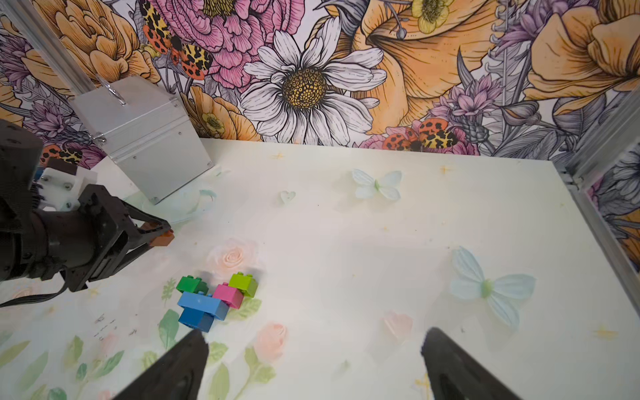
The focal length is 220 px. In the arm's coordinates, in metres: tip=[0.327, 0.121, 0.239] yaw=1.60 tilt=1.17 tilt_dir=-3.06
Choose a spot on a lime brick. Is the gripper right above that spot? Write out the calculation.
Lime brick: at (244, 282)
Going straight down, the gripper lands at: (337, 385)
Offset right in the image ≈ -0.131 m
Offset up in the image ≈ 0.112 m
Image right, in the arm's axes = (cos(yaw), sin(yaw)) = (cos(1.60), sin(1.60)) = (-0.029, 1.000)
Image up, in the arm's axes = (-sin(yaw), cos(yaw)) = (-1.000, -0.029)
Move = offset right × image right + offset up × image up = -0.131 × (-0.029, 1.000) + 0.112 × (-1.000, -0.029) = (-0.108, -0.134) m
New position = tip + move = (0.327, 0.121) + (-0.108, -0.134) = (0.219, -0.013) m
Length of the move = √((-0.108)² + (-0.134)²) = 0.172 m
Lined up (within 0.02 m)? 0.172 ≥ 0.02, so no
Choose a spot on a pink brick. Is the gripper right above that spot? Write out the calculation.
Pink brick: at (229, 294)
Going straight down, the gripper lands at: (337, 385)
Offset right in the image ≈ -0.149 m
Offset up in the image ≈ 0.094 m
Image right, in the arm's axes = (cos(yaw), sin(yaw)) = (cos(1.60), sin(1.60)) = (-0.029, 1.000)
Image up, in the arm's axes = (-sin(yaw), cos(yaw)) = (-1.000, -0.029)
Move = offset right × image right + offset up × image up = -0.149 × (-0.029, 1.000) + 0.094 × (-1.000, -0.029) = (-0.090, -0.152) m
New position = tip + move = (0.327, 0.121) + (-0.090, -0.152) = (0.237, -0.031) m
Length of the move = √((-0.090)² + (-0.152)²) = 0.177 m
Lined up (within 0.02 m)? 0.177 ≥ 0.02, so no
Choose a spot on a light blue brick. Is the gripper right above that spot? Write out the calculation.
Light blue brick: at (203, 303)
Going straight down, the gripper lands at: (337, 385)
Offset right in the image ≈ -0.184 m
Offset up in the image ≈ 0.083 m
Image right, in the arm's axes = (cos(yaw), sin(yaw)) = (cos(1.60), sin(1.60)) = (-0.029, 1.000)
Image up, in the arm's axes = (-sin(yaw), cos(yaw)) = (-1.000, -0.029)
Move = offset right × image right + offset up × image up = -0.184 × (-0.029, 1.000) + 0.083 × (-1.000, -0.029) = (-0.078, -0.186) m
New position = tip + move = (0.327, 0.121) + (-0.078, -0.186) = (0.249, -0.065) m
Length of the move = √((-0.078)² + (-0.186)²) = 0.202 m
Lined up (within 0.02 m)? 0.202 ≥ 0.02, so no
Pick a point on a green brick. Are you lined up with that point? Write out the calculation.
Green brick: at (190, 284)
Going straight down, the gripper lands at: (337, 385)
Offset right in the image ≈ -0.214 m
Offset up in the image ≈ 0.110 m
Image right, in the arm's axes = (cos(yaw), sin(yaw)) = (cos(1.60), sin(1.60)) = (-0.029, 1.000)
Image up, in the arm's axes = (-sin(yaw), cos(yaw)) = (-1.000, -0.029)
Move = offset right × image right + offset up × image up = -0.214 × (-0.029, 1.000) + 0.110 × (-1.000, -0.029) = (-0.104, -0.217) m
New position = tip + move = (0.327, 0.121) + (-0.104, -0.217) = (0.223, -0.096) m
Length of the move = √((-0.104)² + (-0.217)²) = 0.241 m
Lined up (within 0.02 m)? 0.241 ≥ 0.02, so no
